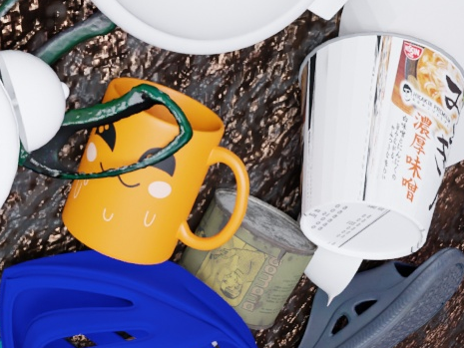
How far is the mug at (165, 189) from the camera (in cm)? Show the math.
Edges: (184, 94), (123, 261)
Actual size ~ 11.5 cm
Size in the image = sqrt((184 - 123)**2 + (261 - 94)**2) = 178 px
Focal length ~ 920 px
Depth = focal length * actual size / size in the image = 920 * 11.5 / 178 = 59.4 cm
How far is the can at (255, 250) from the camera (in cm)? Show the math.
Edges: (197, 225), (297, 284)
Actual size ~ 9.0 cm
Size in the image = sqrt((297 - 197)**2 + (284 - 225)**2) = 116 px
Depth = focal length * actual size / size in the image = 920 * 9.0 / 116 = 71.4 cm
